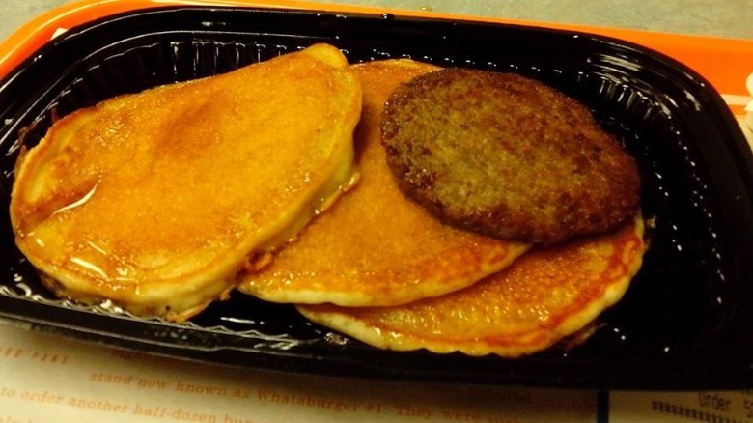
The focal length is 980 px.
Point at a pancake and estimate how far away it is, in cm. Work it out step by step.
Location: (186, 181)
Opposite edges: (27, 256), (360, 102)
Size in pixels = √((360 - 27)² + (256 - 102)²) = 367 px
Physical size ≈ 12.6 cm
Depth = focal length × physical size / size in pixels = 980 × 12.6 / 367 = 33.6 cm
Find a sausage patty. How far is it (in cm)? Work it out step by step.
Location: (507, 157)
Opposite edges: (383, 115), (638, 200)
Size in pixels = √((638 - 383)² + (200 - 115)²) = 269 px
Physical size ≈ 9.3 cm
Depth = focal length × physical size / size in pixels = 980 × 9.3 / 269 = 33.9 cm
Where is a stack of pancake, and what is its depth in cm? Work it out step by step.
Location: (315, 213)
Opposite edges: (15, 180), (643, 242)
Size in pixels = √((643 - 15)² + (242 - 180)²) = 631 px
Physical size ≈ 21.3 cm
Depth = focal length × physical size / size in pixels = 980 × 21.3 / 631 = 33.1 cm
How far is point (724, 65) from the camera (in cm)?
44.6
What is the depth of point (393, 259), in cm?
32.5
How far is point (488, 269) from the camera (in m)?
0.323
